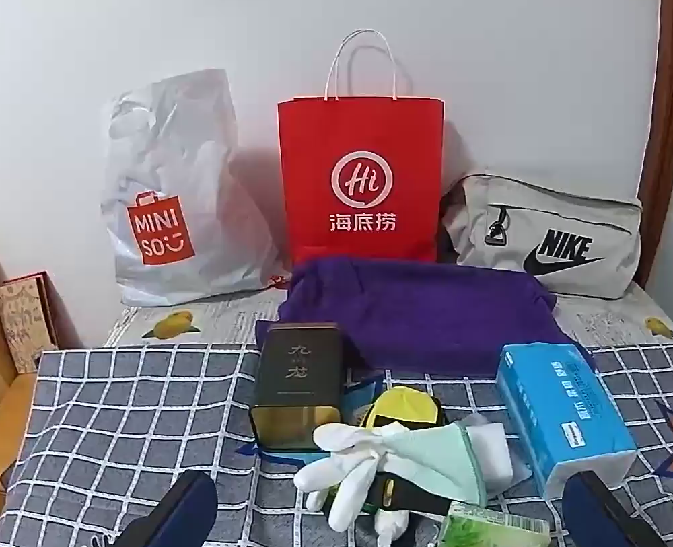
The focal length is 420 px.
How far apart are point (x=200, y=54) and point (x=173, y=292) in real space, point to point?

around 393 millimeters

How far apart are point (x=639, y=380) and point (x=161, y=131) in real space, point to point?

around 662 millimeters

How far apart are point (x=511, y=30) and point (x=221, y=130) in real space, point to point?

around 504 millimeters

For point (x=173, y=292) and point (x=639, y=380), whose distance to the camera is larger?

point (x=173, y=292)

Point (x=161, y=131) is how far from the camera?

around 462 millimeters

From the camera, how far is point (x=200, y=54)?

around 598 millimeters

